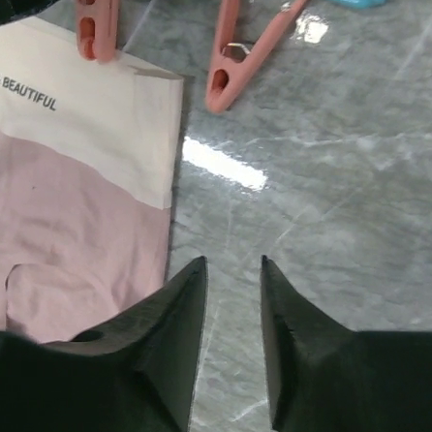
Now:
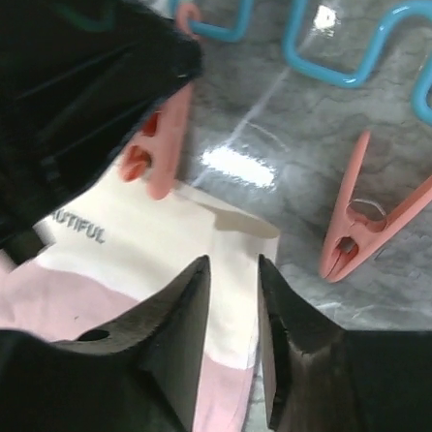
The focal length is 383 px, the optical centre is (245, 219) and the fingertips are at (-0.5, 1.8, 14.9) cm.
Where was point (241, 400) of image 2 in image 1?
[161, 243]
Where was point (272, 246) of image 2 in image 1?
[178, 94]
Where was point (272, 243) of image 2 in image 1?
[178, 92]
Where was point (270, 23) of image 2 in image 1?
out of view
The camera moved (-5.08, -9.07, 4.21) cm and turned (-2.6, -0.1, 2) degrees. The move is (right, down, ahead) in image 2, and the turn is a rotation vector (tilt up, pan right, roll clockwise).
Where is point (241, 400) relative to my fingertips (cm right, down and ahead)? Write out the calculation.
Same point in image 1: (161, 243)
Lens distortion: small
Corrected for the turn = (161, 243) rotated by (2.6, 0.1, -2) degrees = (162, 228)
Shift in y = 228 − 400 = -172 px
Pixels from centre = 228 − 219 = 9 px
Depth = (focal length × move down − pixels from centre × move ahead) / shift = (383 × (-9.07) − 9 × 4.21) / (-172) = (-3473.81 − 37.89) / (-172) = -3511.7 / (-172) = 20.4 cm
Right of the camera = (x − centre x) × depth / focal length = (241 − 245) × 20.4 / 383 = -0.2 cm
Down from the camera = (y − centre y) × depth / focal length = (400 − 219) × 20.4 / 383 = 9.6 cm
From the fingertips = (right, down, depth) − fingertips = (-0.2, 9.6, 20.4) − (-0.5, 1.8, 14.9) = (0.3, 7.8, 5.5) cm
Would closing now pinch that exact spot? no
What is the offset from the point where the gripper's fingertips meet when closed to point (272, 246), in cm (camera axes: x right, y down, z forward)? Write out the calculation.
Same point in image 1: (178, 94)
Lens distortion: small
Corrected for the turn = (178, 94) rotated by (2.6, 0.1, -2) degrees = (173, 77)
Shift in y = 77 − 246 = -169 px
Pixels from centre = 77 − 219 = -142 px
Depth = (focal length × move down − pixels from centre × move ahead) / shift = (383 × (-9.07) − (-142) × 4.21) / (-169) = (-3473.81 − (-597.82)) / (-169) = -2875.99 / (-169) = 17.0 cm
Right of the camera = (x − centre x) × depth / focal length = (272 − 245) × 17.0 / 383 = 1.2 cm
Down from the camera = (y − centre y) × depth / focal length = (246 − 219) × 17.0 / 383 = 1.2 cm
From the fingertips = (right, down, depth) − fingertips = (1.2, 1.2, 17.0) − (-0.5, 1.8, 14.9) = (1.7, -0.6, 2.1) cm
Would closing now pinch that exact spot? no
